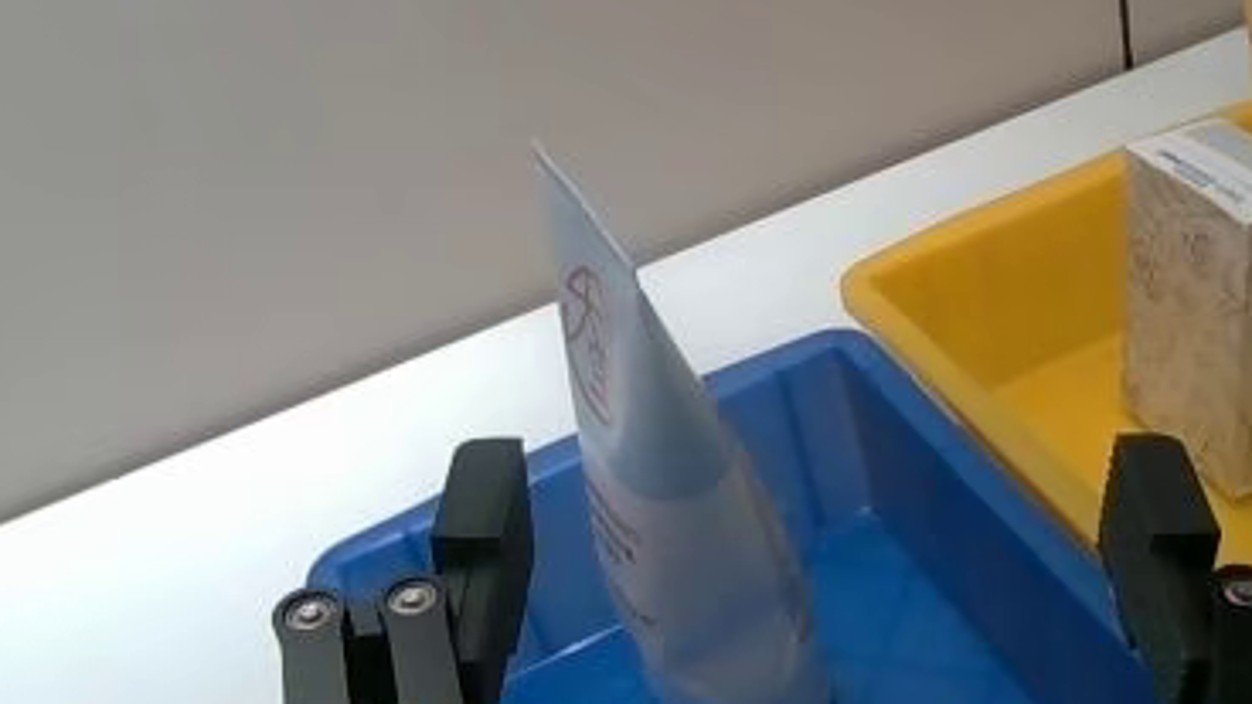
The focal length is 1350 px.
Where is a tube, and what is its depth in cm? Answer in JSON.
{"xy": [675, 525], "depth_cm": 27.1}
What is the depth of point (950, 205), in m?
0.573
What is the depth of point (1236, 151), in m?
0.358
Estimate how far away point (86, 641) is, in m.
0.436
